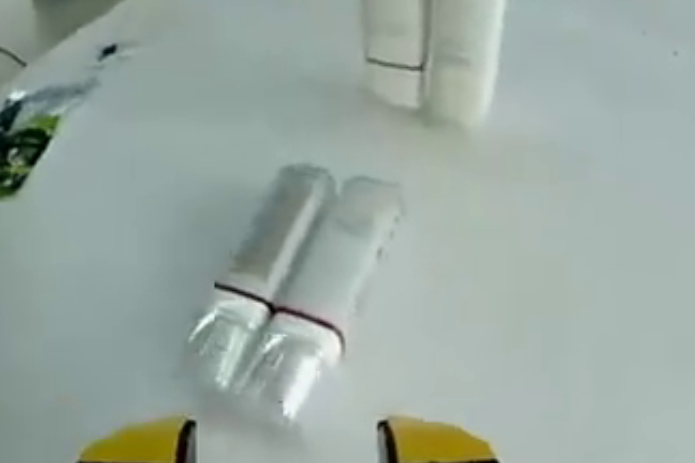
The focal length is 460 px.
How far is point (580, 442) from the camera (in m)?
0.141
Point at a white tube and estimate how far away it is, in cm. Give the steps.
Pixel: (318, 303)
Endpoints: (291, 280), (356, 308)
Apparent size = √((356 − 291)² + (308 − 280)²) = 71 px
Actual size ≈ 2.8 cm
Distance from the camera = focal length × actual size ÷ apparent size = 460 × 2.8 ÷ 71 = 18.1 cm
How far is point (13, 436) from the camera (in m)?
0.174
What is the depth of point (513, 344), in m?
0.177
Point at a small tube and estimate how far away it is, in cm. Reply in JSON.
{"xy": [305, 189], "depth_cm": 21.6}
